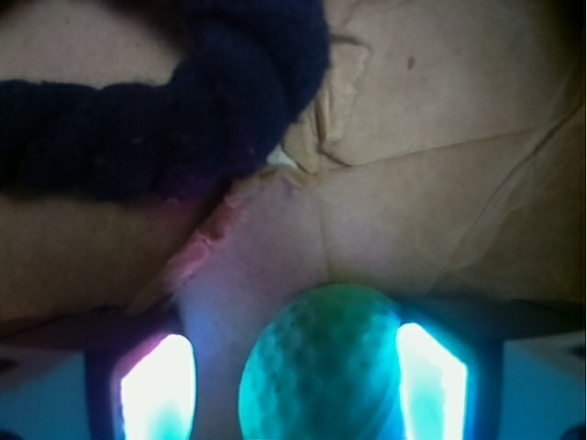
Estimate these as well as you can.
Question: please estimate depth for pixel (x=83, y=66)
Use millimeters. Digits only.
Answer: 49

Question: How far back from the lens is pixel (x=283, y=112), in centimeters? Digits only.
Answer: 4.0

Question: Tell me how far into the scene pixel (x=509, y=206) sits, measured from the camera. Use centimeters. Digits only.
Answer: 6.3

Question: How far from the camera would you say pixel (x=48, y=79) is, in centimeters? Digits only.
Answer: 4.8

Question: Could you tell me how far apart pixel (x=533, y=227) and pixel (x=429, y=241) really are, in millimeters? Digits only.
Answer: 25

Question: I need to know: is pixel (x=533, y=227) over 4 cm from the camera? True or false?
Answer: true

